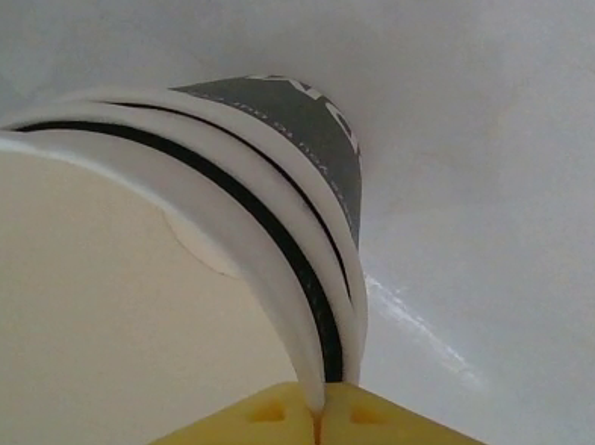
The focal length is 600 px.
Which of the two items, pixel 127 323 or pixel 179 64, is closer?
pixel 127 323

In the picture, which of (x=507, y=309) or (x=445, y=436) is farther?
(x=507, y=309)

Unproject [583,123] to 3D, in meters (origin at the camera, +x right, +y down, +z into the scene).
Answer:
(0.096, -0.033, 0.195)

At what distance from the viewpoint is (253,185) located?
9.9 centimetres

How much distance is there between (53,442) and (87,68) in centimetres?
14.3

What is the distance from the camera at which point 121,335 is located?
0.151 metres

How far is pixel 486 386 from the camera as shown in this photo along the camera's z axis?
240mm

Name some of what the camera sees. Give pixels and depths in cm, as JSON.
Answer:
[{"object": "worktop", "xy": [557, 65], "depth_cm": 19.0}, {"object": "top cup", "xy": [58, 336], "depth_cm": 13.9}]

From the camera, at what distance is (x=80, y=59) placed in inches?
8.75

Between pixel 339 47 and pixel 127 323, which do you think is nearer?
pixel 127 323

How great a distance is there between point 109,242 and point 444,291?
0.130m

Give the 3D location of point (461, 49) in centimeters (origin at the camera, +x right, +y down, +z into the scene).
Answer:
(5.4, -5.8, 19.4)

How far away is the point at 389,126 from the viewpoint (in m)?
0.209

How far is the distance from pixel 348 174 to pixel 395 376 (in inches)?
4.35

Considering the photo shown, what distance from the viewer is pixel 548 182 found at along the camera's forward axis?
8.07 inches

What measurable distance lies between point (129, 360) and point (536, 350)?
158 mm

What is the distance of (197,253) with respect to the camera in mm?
178

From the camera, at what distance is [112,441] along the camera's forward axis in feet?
0.448
